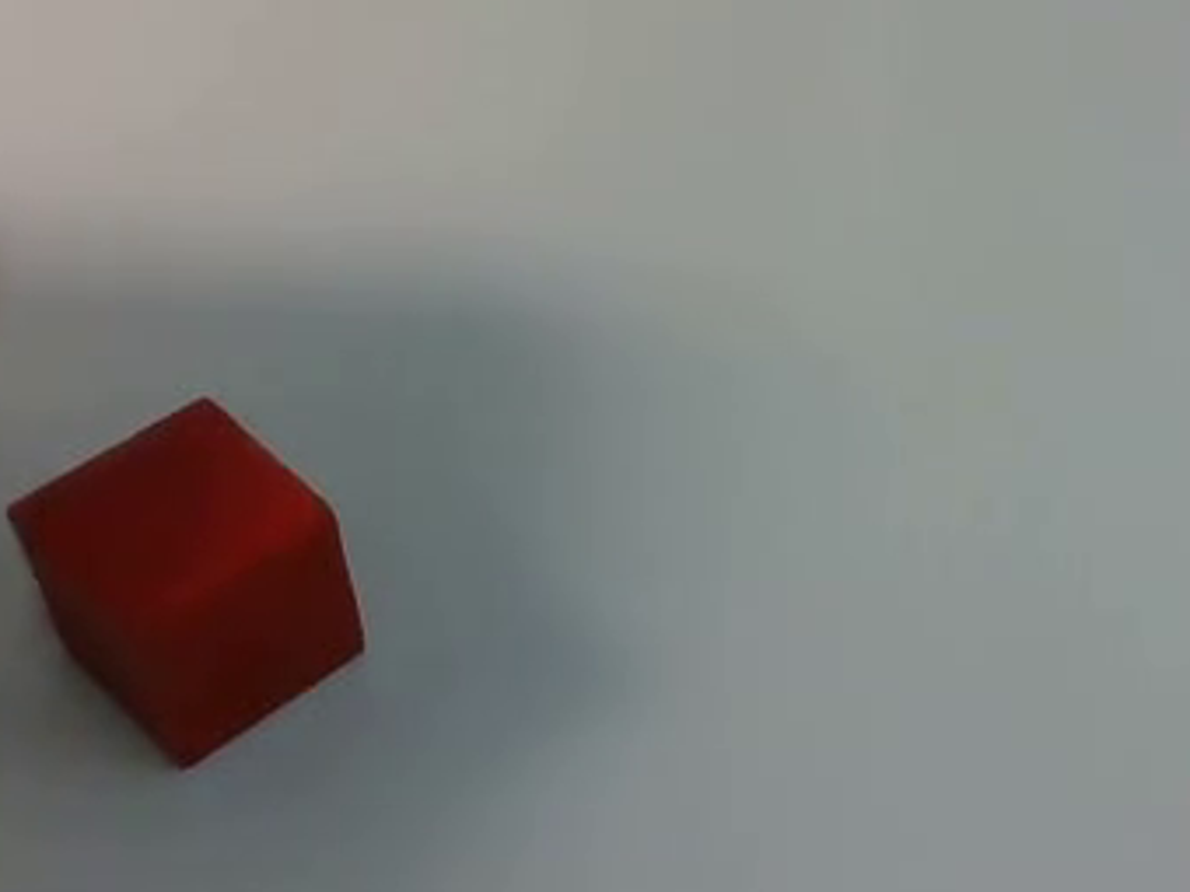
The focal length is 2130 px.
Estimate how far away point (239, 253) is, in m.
0.588
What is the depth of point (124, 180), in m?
0.610
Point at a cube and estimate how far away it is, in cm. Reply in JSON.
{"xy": [187, 578], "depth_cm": 44.1}
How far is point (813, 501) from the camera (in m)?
0.521
